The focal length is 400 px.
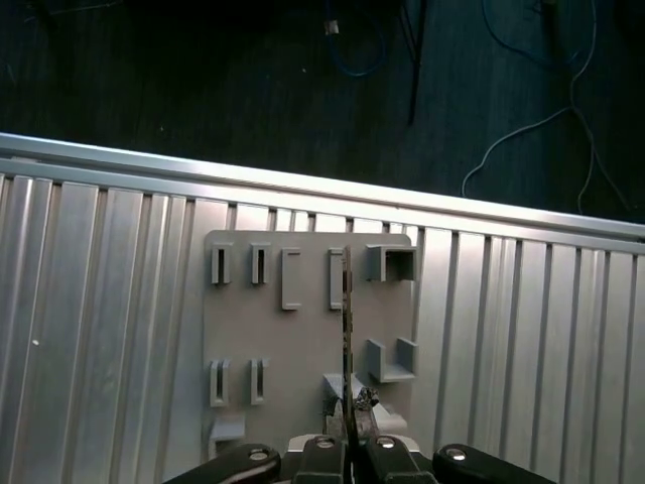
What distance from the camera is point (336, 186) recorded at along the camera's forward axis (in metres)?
0.409

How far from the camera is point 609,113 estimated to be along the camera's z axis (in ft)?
4.837

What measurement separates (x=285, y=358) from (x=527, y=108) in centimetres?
140.7

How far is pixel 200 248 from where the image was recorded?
382 millimetres

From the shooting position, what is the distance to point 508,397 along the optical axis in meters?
0.440

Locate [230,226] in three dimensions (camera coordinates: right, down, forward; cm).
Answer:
(-8.9, -2.1, 39.1)

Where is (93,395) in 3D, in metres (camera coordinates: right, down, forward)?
(-0.209, 0.136, 0.362)

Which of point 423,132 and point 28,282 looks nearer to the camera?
point 28,282

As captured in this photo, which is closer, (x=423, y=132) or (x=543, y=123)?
(x=423, y=132)

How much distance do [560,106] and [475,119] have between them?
0.358m

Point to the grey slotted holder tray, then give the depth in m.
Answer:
(302, 342), 0.393 m

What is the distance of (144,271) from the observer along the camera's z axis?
0.373 metres

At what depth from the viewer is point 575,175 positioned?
1432 mm

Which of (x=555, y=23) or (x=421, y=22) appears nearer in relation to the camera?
(x=421, y=22)

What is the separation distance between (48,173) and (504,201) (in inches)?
52.80

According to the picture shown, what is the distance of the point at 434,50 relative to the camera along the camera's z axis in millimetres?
1337

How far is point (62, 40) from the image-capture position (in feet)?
3.711

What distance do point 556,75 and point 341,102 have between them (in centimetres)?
82.7
